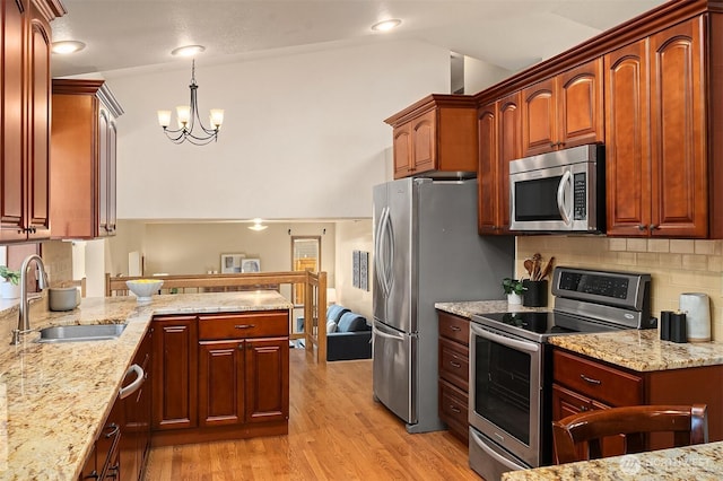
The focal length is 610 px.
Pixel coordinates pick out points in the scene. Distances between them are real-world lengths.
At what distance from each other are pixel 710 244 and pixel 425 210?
1.80m

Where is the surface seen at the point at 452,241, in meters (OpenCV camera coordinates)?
(0.63, 0.00, 4.18)

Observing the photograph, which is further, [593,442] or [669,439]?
[669,439]

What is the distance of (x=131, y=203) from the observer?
6.04m

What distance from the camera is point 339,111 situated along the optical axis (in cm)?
650

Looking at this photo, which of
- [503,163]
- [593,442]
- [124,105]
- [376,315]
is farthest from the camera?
[124,105]

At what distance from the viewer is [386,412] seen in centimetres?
458

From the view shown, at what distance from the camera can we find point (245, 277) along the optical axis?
21.2ft

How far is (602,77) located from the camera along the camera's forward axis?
297 cm

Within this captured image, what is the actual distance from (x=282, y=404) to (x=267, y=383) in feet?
0.60

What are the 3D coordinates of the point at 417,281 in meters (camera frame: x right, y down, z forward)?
(0.38, 0.28, 4.11)

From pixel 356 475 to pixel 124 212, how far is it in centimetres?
382

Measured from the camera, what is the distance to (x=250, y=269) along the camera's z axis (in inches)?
469

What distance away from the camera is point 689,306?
8.79ft

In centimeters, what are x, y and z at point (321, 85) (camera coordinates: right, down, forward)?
(-43, -165, 645)

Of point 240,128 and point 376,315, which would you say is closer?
point 376,315

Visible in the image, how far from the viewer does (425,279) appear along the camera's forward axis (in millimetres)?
4125

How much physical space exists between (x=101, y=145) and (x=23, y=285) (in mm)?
1246

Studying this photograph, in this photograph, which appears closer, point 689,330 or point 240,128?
point 689,330

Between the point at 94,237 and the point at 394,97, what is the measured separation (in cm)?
390

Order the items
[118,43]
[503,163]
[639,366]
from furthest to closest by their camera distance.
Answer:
[503,163] > [118,43] > [639,366]

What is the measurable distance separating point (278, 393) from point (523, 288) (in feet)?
5.76

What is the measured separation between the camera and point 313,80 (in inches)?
253
